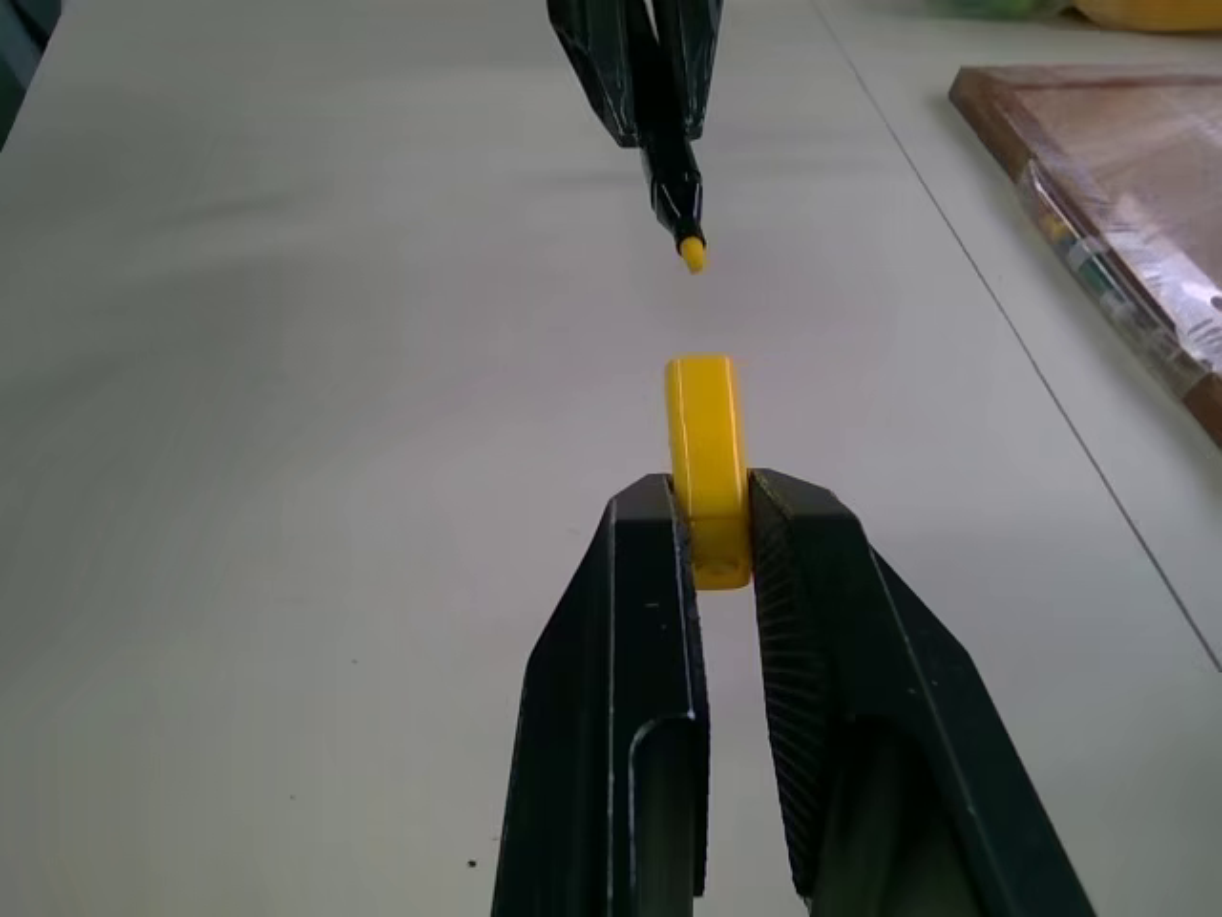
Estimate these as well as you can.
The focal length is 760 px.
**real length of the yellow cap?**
0.032 meters.

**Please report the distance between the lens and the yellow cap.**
0.098 meters.

